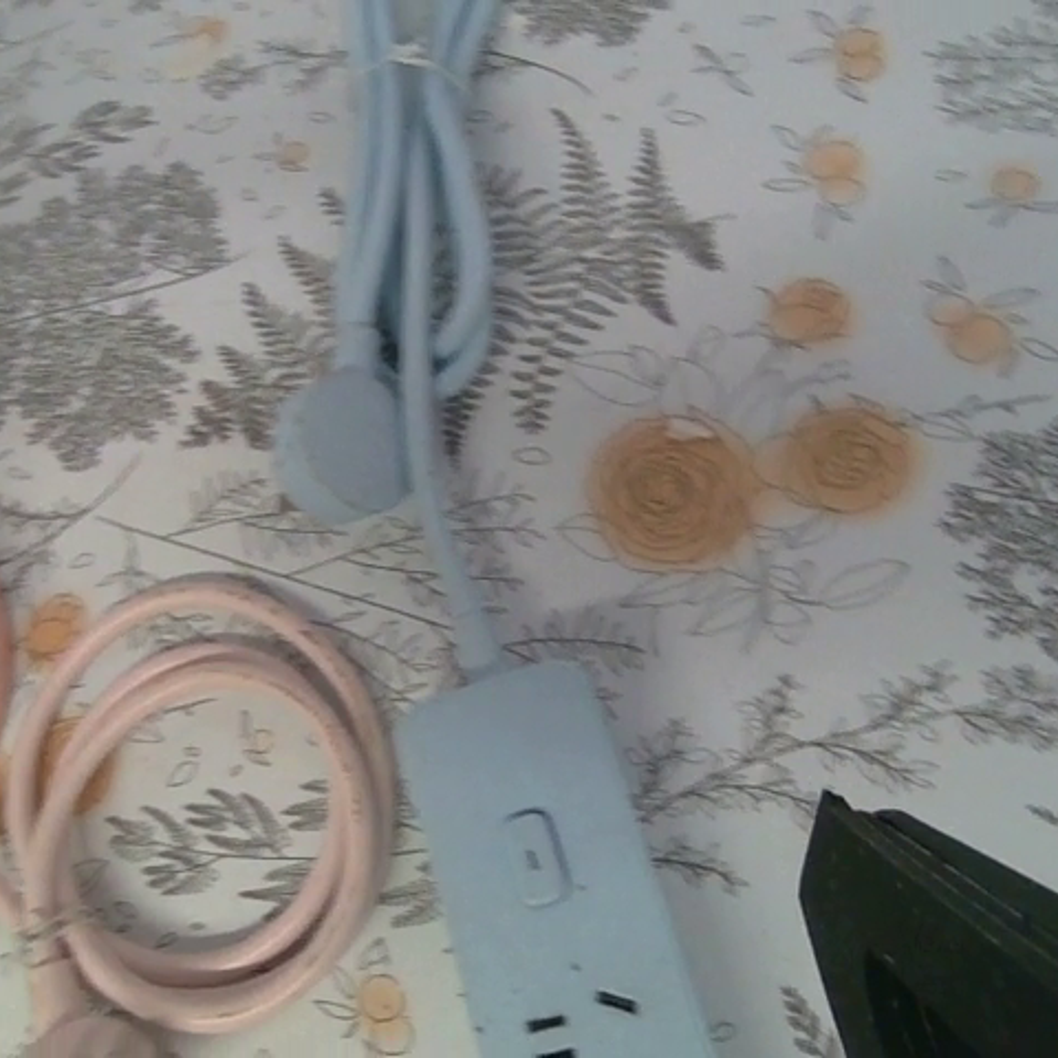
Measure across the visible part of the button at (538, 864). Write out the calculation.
True size ≈ 1.9 cm
Opposite edges: (525, 811), (548, 905)
Size in pixels = √((548 − 525)² + (905 − 811)²) = 97 px
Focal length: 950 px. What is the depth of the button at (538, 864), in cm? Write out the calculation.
Depth = focal length × true size ÷ size in pixels = 950 × 1.9 ÷ 97 = 18.6 cm
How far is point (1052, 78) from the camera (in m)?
0.235
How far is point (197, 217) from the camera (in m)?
0.299
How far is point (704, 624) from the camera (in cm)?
22.2
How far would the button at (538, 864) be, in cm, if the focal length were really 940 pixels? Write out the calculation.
Depth = focal length × true size ÷ size in pixels = 940 × 1.9 ÷ 97 = 18.4 cm
